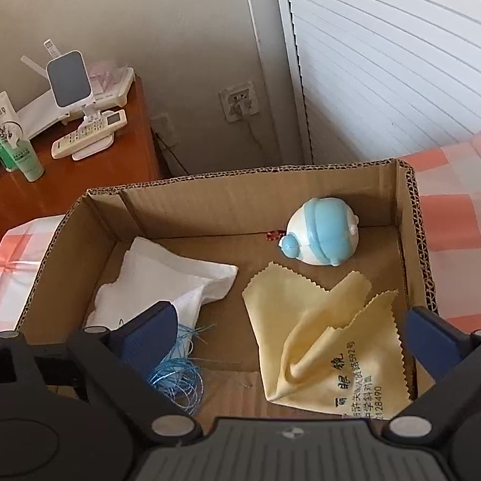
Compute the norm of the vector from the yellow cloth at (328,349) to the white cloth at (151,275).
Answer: Straight line: 15.4 cm.
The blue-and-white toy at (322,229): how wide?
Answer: About 4.8 cm across.
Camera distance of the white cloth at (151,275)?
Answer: Around 28.8 cm.
